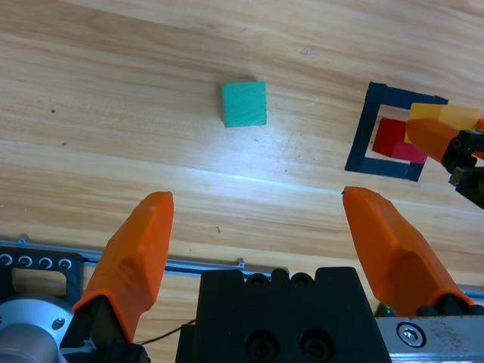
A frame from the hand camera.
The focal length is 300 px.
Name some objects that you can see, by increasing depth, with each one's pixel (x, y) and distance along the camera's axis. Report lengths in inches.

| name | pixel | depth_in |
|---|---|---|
| green cube | [244, 103] | 11.0 |
| red cube | [389, 141] | 12.7 |

